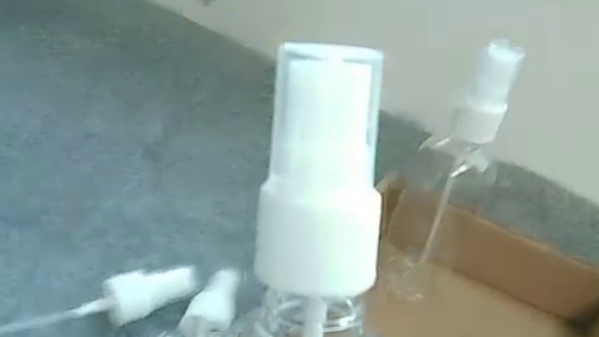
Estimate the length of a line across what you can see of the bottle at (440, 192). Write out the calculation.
Actual size ≈ 14.8 cm
Edge pixels: (392, 290), (514, 46)
Apparent size = √((514 - 392)² + (290 - 46)²) = 273 px
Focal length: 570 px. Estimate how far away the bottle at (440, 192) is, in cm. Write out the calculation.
Depth = focal length × actual size / apparent size = 570 × 14.8 / 273 = 30.9 cm
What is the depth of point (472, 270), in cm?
35.7
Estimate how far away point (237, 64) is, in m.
0.536
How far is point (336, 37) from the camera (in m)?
0.517
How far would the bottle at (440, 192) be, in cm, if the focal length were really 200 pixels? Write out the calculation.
Depth = focal length × actual size / apparent size = 200 × 14.8 / 273 = 10.8 cm
